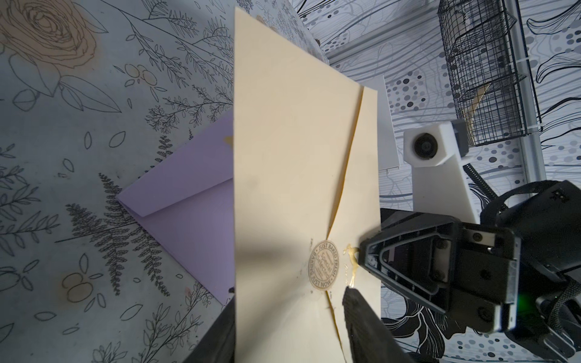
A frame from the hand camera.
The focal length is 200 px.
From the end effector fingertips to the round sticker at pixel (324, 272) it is 26 mm.
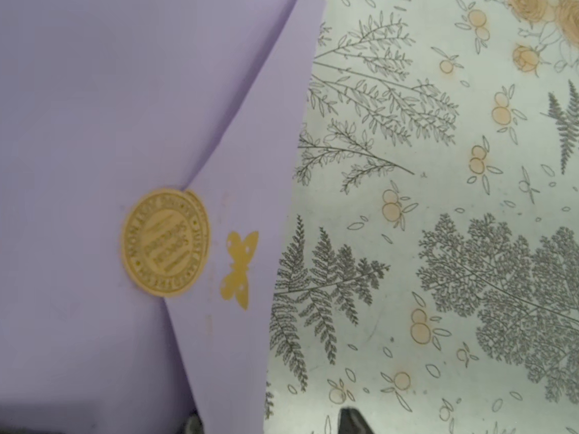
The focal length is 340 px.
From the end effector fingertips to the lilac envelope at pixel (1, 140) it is 91 mm.
